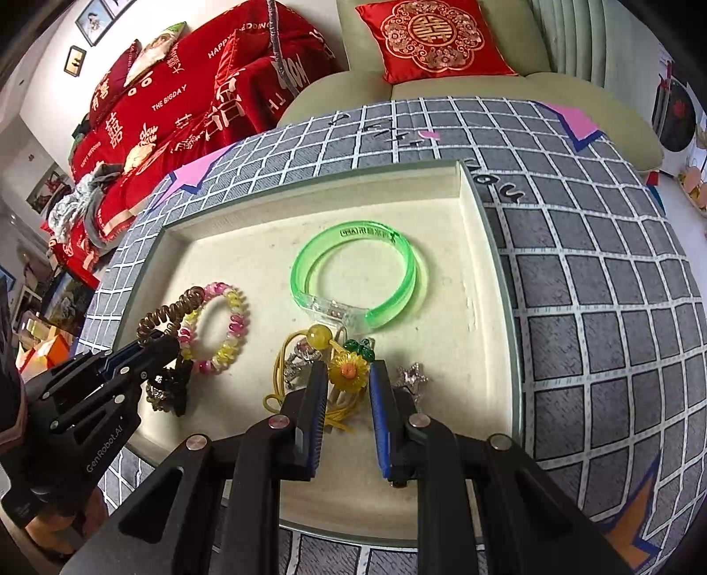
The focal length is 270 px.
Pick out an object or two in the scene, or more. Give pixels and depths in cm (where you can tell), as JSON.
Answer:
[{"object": "small silver star", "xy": [411, 375], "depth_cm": 13.1}, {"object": "clear green bangle", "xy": [353, 274]}, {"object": "amber bead", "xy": [318, 334], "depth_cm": 13.5}, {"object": "yellow cord bracelet", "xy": [278, 381]}, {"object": "yellow sunflower charm", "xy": [347, 369], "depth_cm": 12.2}]

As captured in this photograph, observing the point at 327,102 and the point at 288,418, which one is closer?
the point at 288,418

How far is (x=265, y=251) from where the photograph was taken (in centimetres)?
20.6

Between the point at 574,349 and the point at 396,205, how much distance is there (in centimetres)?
15.5

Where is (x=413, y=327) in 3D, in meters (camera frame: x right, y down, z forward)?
(0.037, 0.014, 0.145)

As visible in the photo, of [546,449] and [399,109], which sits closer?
[546,449]

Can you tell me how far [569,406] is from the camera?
99 mm

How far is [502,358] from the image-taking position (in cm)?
10.6

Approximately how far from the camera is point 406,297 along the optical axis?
14.6 cm

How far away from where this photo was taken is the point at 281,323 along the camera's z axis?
16.9 centimetres

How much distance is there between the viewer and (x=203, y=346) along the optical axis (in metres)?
0.179

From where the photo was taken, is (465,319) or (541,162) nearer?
(465,319)

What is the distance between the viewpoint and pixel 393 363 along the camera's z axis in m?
0.139

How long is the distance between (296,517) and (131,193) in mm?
1458

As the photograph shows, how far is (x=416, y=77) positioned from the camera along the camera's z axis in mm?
559

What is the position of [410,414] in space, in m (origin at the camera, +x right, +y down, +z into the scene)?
(0.021, 0.036, 0.081)

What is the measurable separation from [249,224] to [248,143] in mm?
227

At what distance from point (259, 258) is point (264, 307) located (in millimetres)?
47
